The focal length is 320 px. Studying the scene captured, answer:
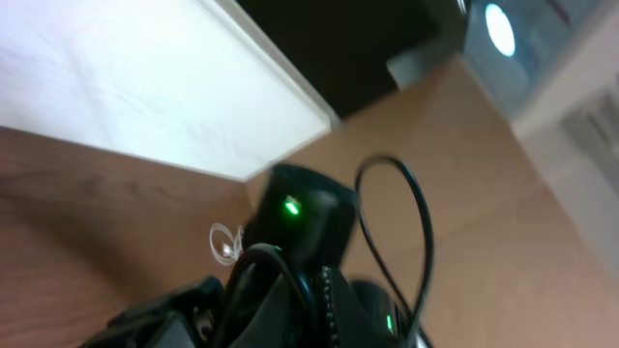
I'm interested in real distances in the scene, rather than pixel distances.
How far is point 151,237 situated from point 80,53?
0.35 meters

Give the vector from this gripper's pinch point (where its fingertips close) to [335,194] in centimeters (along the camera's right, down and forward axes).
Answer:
(1.5, -2.1, 9.6)

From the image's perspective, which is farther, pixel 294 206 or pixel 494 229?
pixel 494 229

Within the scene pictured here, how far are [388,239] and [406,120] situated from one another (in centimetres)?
34.0

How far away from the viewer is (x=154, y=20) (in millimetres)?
412

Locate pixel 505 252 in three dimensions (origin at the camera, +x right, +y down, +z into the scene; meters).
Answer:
(0.477, 0.193, 0.768)

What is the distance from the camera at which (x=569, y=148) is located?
9.300 feet

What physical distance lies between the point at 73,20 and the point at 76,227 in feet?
1.01

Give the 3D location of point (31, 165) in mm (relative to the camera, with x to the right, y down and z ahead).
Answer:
(-431, -13, 477)

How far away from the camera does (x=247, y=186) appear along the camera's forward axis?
1078 mm

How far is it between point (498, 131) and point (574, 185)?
2755 mm

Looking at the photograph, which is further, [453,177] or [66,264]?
[453,177]

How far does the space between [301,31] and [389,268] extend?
25.61 inches

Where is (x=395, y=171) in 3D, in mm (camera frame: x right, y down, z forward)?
(236, -8, 890)

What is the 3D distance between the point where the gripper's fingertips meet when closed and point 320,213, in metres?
0.09

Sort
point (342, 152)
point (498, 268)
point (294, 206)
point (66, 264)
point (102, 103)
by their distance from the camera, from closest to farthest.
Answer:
point (294, 206) → point (66, 264) → point (102, 103) → point (498, 268) → point (342, 152)

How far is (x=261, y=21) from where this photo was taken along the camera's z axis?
2.066ft

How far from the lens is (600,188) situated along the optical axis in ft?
8.93

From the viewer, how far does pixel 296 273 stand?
8.7cm

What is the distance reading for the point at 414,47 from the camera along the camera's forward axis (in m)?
0.91

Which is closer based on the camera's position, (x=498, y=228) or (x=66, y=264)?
(x=66, y=264)

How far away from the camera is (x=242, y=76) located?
0.59 meters

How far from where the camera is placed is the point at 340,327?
0.201 ft

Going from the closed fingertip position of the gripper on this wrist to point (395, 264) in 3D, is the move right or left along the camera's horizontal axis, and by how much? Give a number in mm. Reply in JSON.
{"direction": "right", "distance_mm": 231}

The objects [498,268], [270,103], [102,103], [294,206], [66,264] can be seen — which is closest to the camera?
[294,206]

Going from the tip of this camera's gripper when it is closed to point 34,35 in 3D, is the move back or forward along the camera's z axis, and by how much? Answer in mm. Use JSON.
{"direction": "forward", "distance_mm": 272}

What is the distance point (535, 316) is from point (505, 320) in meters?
0.06
